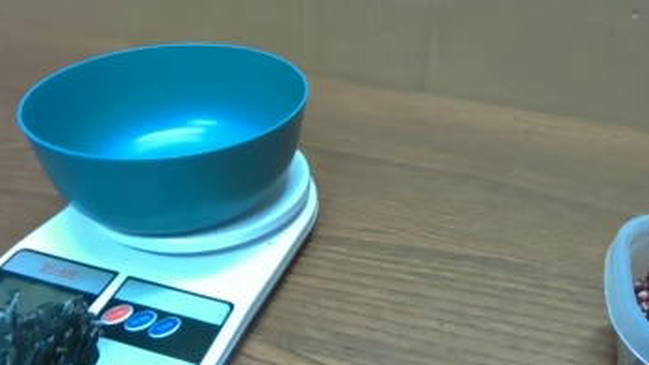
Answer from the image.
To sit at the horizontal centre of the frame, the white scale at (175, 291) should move right.
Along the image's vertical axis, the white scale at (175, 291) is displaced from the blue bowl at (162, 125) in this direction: down.
